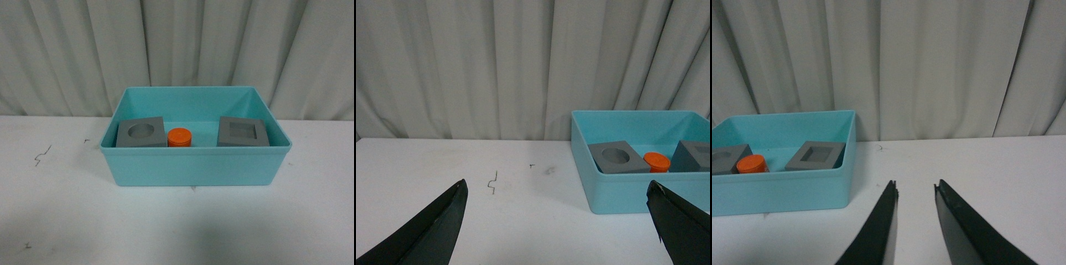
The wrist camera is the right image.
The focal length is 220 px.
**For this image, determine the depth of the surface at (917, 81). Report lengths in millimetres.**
Approximately 521 millimetres

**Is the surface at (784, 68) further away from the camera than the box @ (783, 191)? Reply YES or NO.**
YES

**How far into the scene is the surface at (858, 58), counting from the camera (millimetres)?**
Approximately 488 millimetres

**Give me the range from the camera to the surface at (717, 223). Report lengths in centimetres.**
Approximately 39.7 centimetres

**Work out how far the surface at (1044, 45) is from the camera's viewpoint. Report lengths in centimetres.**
Approximately 46.9 centimetres

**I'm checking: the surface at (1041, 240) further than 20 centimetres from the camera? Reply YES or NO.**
YES

